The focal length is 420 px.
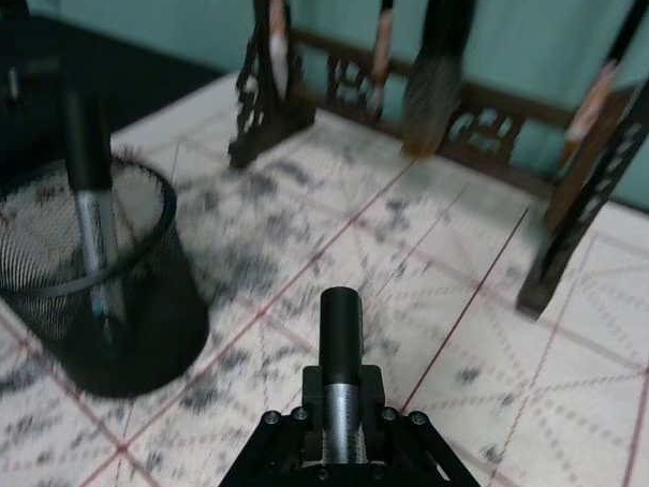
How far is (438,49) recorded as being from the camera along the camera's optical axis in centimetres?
22.3

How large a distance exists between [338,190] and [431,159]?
0.274ft

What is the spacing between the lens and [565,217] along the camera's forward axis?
243 millimetres

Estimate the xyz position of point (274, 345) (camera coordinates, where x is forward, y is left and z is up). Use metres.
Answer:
(0.231, 0.028, -0.056)

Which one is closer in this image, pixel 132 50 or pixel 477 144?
pixel 477 144

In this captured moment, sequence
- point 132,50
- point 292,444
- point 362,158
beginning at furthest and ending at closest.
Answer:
point 132,50 > point 362,158 > point 292,444

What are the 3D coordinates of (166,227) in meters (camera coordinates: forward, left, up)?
(0.176, 0.066, 0.007)

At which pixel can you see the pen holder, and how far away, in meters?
[143,342], 0.199 meters

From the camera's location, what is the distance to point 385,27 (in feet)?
0.853

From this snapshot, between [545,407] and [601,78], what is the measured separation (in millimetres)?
168

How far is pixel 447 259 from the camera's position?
27.0 cm

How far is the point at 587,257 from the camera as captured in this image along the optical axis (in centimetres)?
27.0

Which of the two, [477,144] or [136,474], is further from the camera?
[477,144]

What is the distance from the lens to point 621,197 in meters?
0.345

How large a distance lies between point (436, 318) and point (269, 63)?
225 mm

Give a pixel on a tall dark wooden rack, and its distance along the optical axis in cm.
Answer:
(458, 116), 26.4 cm

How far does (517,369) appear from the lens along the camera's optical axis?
0.219 metres

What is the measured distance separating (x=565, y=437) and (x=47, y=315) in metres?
0.234

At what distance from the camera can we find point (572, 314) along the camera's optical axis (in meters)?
0.241
